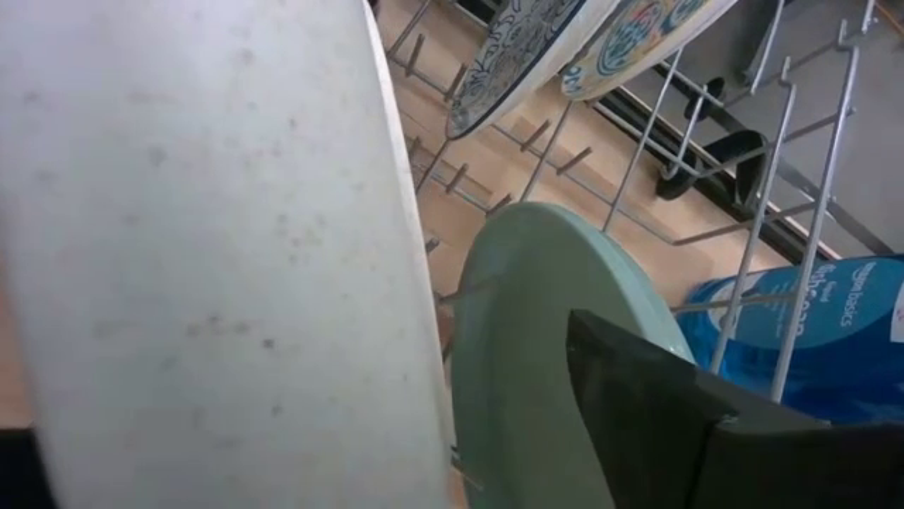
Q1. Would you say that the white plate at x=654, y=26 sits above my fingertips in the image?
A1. yes

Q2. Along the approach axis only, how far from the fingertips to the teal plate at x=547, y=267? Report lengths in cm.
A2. approx. 6.8 cm

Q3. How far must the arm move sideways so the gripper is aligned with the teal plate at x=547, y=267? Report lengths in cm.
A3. 2.7 cm right

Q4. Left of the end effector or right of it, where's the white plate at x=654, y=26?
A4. right

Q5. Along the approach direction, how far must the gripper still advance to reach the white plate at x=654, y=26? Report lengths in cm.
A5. approx. 17.3 cm

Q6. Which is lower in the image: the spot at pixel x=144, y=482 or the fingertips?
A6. the spot at pixel x=144, y=482

